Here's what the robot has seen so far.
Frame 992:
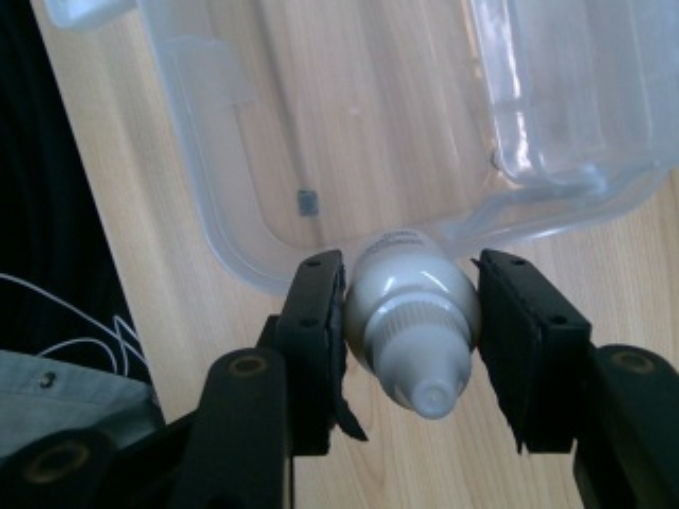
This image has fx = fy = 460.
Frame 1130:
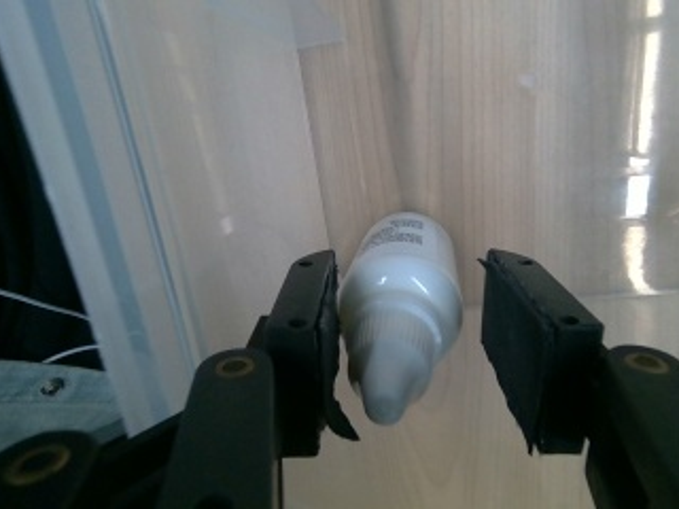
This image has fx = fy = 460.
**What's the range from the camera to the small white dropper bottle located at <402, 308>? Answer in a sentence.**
The distance between the lens and the small white dropper bottle located at <402, 308> is 8.2 centimeters.

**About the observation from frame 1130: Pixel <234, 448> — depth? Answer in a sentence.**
The camera is separated from pixel <234, 448> by 5.2 centimeters.

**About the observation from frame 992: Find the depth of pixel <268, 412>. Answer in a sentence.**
The z-distance from the camera to pixel <268, 412> is 5.9 centimeters.

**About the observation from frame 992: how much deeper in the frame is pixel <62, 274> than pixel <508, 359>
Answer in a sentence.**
Measured from the camera, pixel <62, 274> sits behind pixel <508, 359> by 22.5 centimeters.

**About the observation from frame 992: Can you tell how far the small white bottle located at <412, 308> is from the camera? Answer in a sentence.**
The small white bottle located at <412, 308> has a depth from the camera of 8.1 centimeters.

